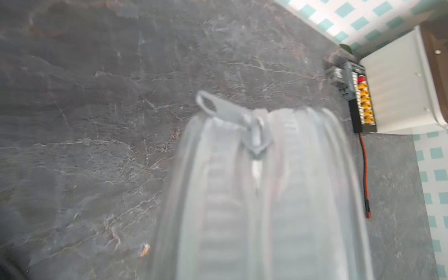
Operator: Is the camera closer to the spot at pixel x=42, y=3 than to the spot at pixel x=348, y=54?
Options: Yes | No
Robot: Yes
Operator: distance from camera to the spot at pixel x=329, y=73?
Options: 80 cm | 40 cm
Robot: 40 cm
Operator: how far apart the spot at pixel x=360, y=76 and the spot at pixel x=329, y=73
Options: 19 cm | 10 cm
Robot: 10 cm
